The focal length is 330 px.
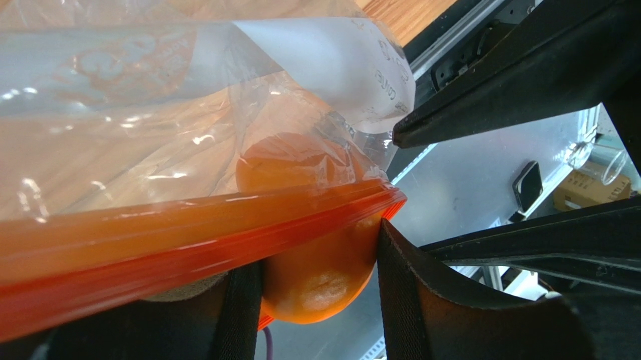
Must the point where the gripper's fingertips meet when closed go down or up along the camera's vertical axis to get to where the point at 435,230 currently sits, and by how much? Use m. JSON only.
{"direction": "down", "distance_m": 0.070}

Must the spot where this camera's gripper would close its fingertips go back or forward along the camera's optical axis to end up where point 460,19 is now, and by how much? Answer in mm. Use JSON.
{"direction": "forward", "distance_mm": 272}

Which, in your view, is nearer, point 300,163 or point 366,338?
point 300,163

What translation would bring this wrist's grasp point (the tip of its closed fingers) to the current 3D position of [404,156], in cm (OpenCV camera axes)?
(11.4, -5.8, 31.7)

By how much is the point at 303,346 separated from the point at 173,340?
558mm

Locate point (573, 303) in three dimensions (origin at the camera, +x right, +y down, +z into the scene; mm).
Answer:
(29, 14, 37)

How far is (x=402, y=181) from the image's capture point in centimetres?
49.2

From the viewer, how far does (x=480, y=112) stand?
10.7 centimetres

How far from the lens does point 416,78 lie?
0.416m

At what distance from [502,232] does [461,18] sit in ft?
1.377

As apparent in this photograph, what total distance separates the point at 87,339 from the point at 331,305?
9.1 cm

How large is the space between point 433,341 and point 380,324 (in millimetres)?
648

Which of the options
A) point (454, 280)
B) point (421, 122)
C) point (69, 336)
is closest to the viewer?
point (69, 336)

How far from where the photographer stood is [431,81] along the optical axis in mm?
434

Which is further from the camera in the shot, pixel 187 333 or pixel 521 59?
pixel 521 59

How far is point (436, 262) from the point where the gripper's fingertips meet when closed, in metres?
0.062

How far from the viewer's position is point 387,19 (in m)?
0.360

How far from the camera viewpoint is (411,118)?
11.2cm

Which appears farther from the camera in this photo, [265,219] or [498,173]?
[498,173]

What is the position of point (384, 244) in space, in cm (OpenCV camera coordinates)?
(2.3, 2.4, 12.6)

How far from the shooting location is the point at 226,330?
0.082 meters

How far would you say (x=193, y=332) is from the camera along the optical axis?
0.061 metres

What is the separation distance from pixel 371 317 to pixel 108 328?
64.7 cm

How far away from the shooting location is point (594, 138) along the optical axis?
778 mm

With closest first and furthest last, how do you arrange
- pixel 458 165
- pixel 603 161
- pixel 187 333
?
pixel 187 333
pixel 458 165
pixel 603 161

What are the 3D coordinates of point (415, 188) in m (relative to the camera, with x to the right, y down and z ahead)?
(0.144, 0.009, 0.518)

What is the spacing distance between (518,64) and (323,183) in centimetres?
6.9
